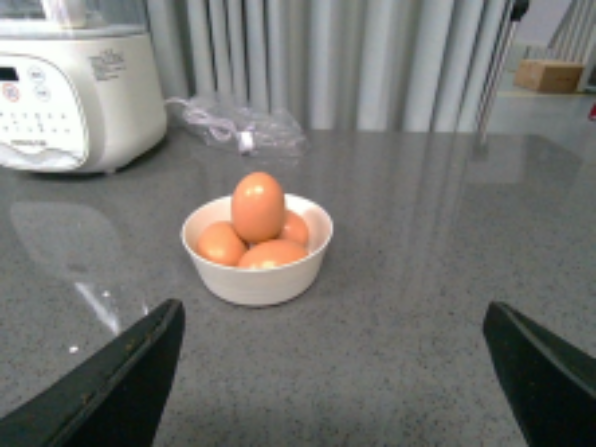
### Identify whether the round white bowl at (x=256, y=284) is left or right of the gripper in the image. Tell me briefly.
Left, judging by the image.

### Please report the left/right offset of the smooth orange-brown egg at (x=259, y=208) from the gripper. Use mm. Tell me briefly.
Probably 38mm left.

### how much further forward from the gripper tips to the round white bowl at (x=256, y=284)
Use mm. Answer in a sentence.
I'd say 127mm.

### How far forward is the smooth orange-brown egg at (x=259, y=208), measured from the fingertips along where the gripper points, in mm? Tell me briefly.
About 170mm.

